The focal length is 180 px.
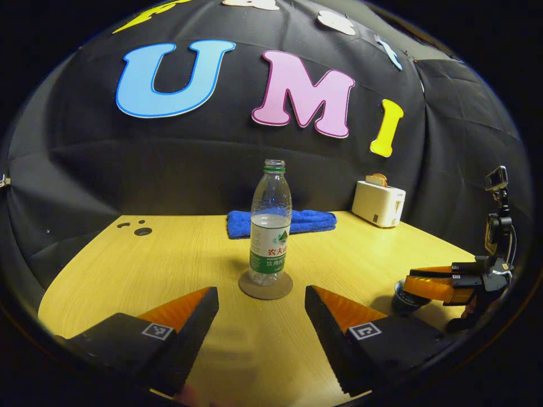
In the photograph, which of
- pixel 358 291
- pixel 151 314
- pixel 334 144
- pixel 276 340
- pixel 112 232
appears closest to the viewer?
pixel 151 314

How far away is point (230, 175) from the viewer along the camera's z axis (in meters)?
0.539

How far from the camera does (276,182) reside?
0.711ft

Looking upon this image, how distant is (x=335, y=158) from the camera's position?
2.013ft

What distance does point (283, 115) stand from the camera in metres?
0.495

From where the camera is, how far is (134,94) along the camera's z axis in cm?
32.0

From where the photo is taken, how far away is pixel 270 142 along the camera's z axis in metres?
0.530

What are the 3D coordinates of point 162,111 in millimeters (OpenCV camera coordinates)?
(-308, -306, 387)

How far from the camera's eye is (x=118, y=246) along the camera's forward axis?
0.320 metres

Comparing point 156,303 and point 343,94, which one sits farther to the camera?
point 343,94

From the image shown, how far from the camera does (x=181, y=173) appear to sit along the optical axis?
0.491 meters

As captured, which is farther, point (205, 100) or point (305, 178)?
point (305, 178)

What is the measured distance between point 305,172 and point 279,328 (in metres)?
0.531

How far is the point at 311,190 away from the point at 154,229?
54.4cm

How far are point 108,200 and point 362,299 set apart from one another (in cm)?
76.8

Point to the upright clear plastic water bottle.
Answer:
(270, 225)

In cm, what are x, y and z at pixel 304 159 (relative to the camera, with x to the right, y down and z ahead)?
(11.2, -16.6, 58.4)

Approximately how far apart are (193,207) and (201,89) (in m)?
0.422
